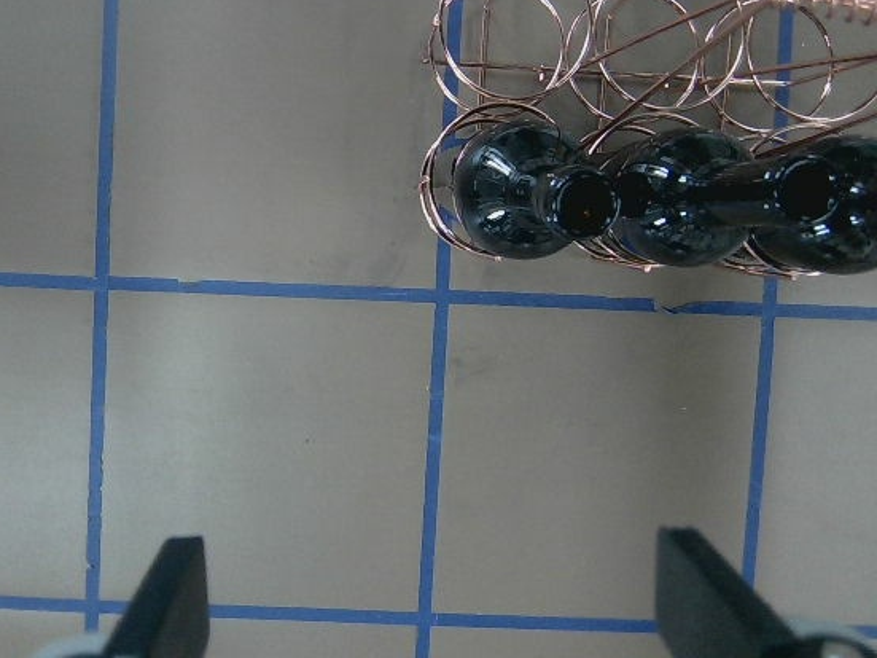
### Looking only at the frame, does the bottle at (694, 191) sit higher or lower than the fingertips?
Higher.

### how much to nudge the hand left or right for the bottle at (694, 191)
Right: 13.9 cm.

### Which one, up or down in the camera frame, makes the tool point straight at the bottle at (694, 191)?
Up.

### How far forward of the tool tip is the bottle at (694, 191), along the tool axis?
Approximately 19.6 cm.

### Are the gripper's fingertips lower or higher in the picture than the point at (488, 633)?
Higher.

